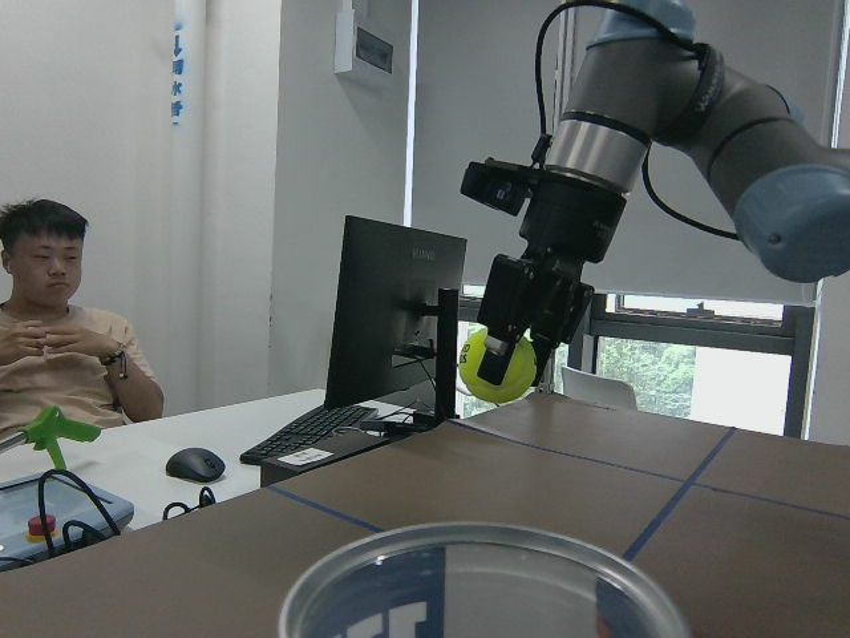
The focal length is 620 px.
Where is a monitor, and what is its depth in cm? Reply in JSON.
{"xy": [393, 342], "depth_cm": 114.5}
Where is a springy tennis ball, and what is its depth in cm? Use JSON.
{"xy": [521, 372], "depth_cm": 50.0}
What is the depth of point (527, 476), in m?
0.825
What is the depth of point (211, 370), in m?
2.497
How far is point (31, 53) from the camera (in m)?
2.161
